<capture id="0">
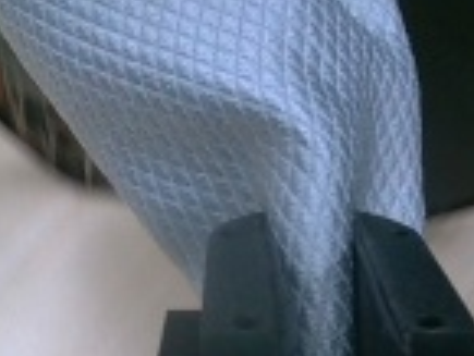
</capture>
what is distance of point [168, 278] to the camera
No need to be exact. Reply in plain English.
I'd say 22 centimetres.
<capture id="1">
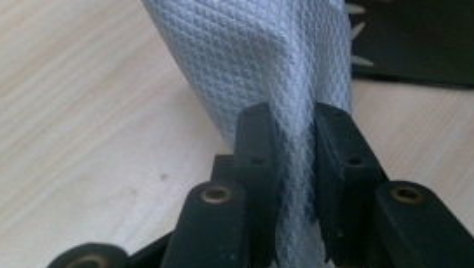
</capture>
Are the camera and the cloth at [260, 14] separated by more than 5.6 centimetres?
Yes
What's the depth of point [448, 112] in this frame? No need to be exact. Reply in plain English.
Looks like 19 centimetres.
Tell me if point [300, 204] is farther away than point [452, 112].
No
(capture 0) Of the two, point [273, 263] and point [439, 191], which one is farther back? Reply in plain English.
Point [439, 191] is deeper.
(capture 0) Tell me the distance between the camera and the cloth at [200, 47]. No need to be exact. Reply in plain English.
It's roughly 9 centimetres from the lens.
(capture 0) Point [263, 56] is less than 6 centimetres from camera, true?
No
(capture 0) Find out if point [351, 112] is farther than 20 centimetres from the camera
No
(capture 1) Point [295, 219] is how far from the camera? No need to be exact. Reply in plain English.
I'd say 9 centimetres.
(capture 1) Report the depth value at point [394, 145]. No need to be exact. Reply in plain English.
Around 19 centimetres.
